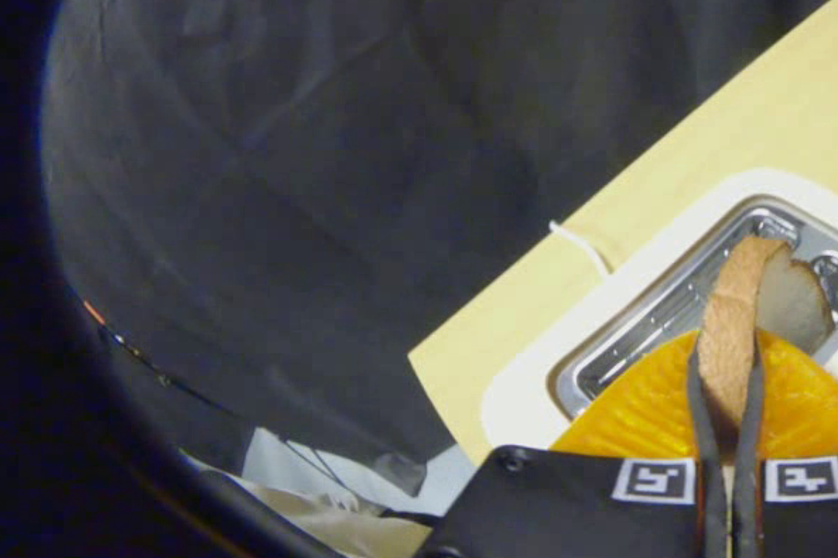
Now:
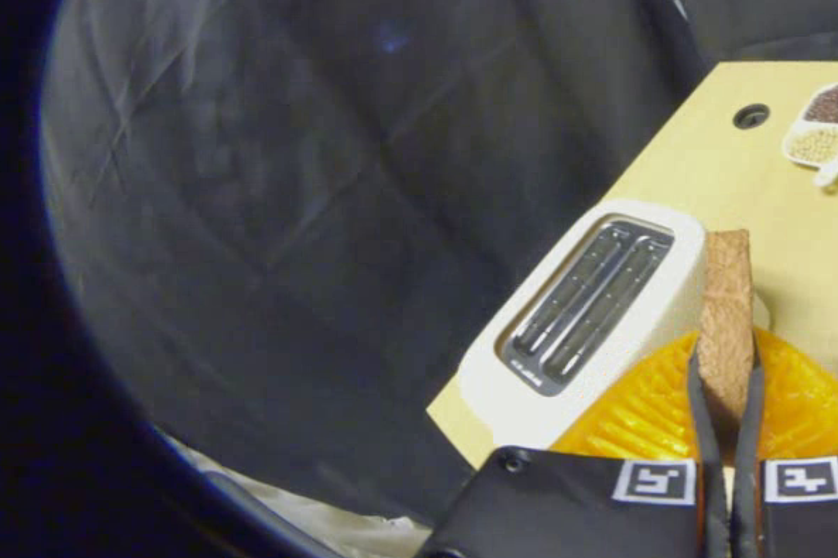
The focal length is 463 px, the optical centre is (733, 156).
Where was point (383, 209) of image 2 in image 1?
[399, 92]
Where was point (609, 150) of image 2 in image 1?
[687, 49]
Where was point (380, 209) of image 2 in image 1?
[395, 91]
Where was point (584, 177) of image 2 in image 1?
[649, 75]
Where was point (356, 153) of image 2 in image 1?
[379, 20]
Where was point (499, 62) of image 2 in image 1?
out of view
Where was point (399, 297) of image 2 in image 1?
[398, 196]
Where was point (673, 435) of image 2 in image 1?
on the gripper
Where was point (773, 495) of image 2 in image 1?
on the gripper
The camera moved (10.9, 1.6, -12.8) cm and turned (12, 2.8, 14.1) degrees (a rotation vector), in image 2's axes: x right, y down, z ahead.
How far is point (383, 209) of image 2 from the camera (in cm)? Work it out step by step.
Match in image 1: (399, 92)
Lens distortion: too large to triangulate
Depth by eye ≈ 59.8 cm
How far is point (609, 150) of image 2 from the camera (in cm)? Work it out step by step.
Match in image 1: (687, 49)
Lens distortion: too large to triangulate
Depth by eye ≈ 92.1 cm
